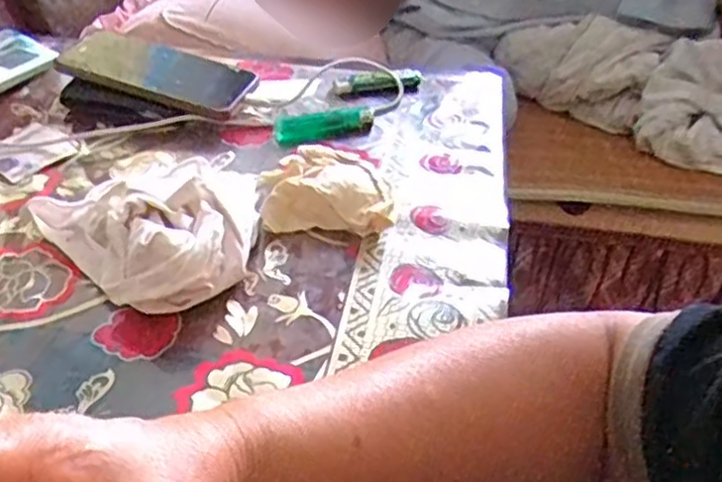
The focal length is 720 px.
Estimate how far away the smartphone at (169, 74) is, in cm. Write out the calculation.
Edge pixels: (69, 46), (244, 98)
True size across the line of sight ~ 16.4 cm
Size in pixels = sqrt((244 - 69)**2 + (98 - 46)**2) = 183 px
Depth = focal length * true size / size in pixels = 720 * 16.4 / 183 = 64.5 cm
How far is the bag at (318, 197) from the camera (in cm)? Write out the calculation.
Edge pixels: (260, 187), (391, 192)
True size across the line of sight ~ 9.8 cm
Size in pixels = sqrt((391 - 260)**2 + (192 - 187)**2) = 131 px
Depth = focal length * true size / size in pixels = 720 * 9.8 / 131 = 53.9 cm
